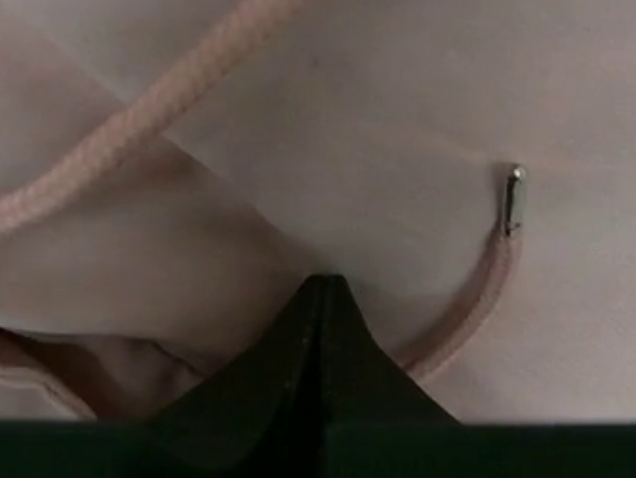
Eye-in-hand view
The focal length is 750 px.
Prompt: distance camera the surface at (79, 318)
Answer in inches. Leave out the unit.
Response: 5.7

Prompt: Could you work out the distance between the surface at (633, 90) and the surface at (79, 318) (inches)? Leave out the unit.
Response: 4.5

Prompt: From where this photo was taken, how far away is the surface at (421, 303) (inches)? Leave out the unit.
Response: 6.1

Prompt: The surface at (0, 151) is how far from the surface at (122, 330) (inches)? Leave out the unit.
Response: 1.6

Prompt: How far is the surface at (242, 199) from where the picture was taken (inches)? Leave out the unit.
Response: 5.8

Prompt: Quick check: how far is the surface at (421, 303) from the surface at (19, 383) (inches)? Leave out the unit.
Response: 3.2

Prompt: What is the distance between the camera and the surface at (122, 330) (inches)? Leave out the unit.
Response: 5.8

